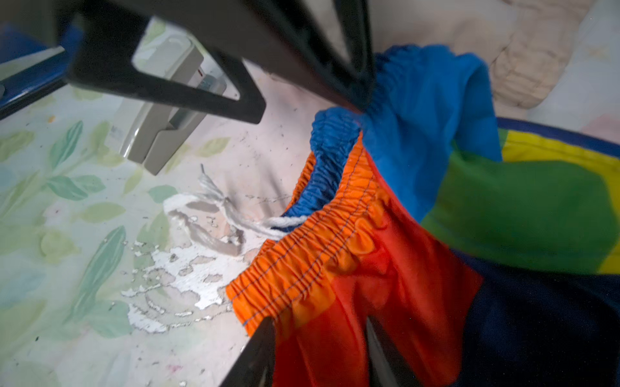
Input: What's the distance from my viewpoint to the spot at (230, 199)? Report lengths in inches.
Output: About 6.7 inches.
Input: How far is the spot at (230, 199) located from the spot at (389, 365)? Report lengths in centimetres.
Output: approx 14.4 centimetres
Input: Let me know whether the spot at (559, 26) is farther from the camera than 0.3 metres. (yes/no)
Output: No
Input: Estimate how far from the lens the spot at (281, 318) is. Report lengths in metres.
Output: Roughly 0.097 metres from the viewpoint.
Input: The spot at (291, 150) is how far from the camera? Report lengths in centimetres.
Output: I'd say 18.1 centimetres.
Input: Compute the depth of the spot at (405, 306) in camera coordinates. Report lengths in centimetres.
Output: I'd say 10.7 centimetres.
